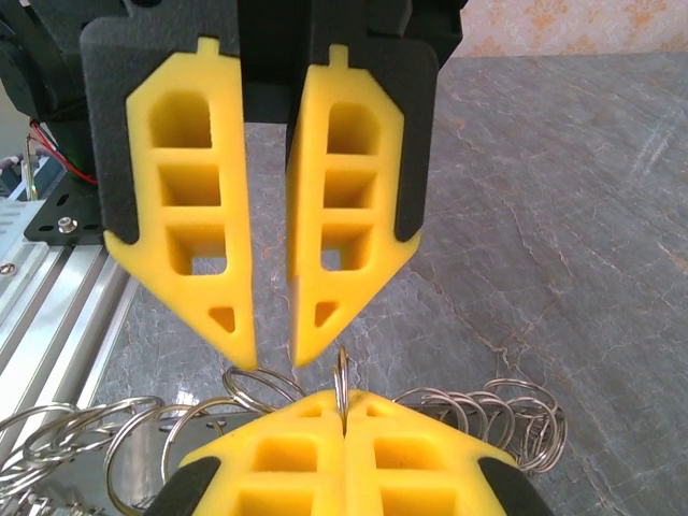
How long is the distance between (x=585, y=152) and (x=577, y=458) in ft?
0.98

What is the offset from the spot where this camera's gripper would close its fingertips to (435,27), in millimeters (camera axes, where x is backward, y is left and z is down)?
(-19, -23, -96)

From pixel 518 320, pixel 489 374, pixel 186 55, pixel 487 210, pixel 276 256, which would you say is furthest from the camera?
pixel 487 210

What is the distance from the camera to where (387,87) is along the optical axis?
0.274ft

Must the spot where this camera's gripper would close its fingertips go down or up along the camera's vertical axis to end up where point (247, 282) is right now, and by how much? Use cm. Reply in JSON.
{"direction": "up", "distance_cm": 3.0}

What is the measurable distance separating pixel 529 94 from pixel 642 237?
9.41 inches

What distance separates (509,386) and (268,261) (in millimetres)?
182

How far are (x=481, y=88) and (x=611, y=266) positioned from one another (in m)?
0.28

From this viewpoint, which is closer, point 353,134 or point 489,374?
point 353,134

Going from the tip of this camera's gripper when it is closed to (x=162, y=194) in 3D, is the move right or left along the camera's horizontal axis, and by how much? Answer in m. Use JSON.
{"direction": "left", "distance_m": 0.035}

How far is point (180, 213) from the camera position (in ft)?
0.26

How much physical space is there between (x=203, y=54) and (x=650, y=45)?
791 millimetres

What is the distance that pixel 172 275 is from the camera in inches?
3.14

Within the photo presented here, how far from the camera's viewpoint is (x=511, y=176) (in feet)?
1.24

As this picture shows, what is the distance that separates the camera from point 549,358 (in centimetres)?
25.3

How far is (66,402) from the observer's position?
23.9cm

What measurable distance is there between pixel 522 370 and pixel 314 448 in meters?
0.21

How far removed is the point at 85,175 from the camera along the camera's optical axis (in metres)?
0.36

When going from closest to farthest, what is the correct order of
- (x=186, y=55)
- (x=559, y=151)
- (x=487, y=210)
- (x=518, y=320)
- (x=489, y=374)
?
(x=186, y=55) → (x=489, y=374) → (x=518, y=320) → (x=487, y=210) → (x=559, y=151)

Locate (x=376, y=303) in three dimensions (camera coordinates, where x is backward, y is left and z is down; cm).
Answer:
(-28.3, -1.9, 3.3)

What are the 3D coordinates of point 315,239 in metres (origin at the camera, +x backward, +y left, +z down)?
(-0.085, 0.007, -0.003)

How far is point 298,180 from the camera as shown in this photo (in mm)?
86

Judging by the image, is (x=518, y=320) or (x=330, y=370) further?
(x=518, y=320)

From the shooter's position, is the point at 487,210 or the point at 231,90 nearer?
the point at 231,90

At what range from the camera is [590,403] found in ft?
0.77

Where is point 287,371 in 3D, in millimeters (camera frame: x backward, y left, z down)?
(-250, 36, 69)

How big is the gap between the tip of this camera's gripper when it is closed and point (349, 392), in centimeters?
0.9
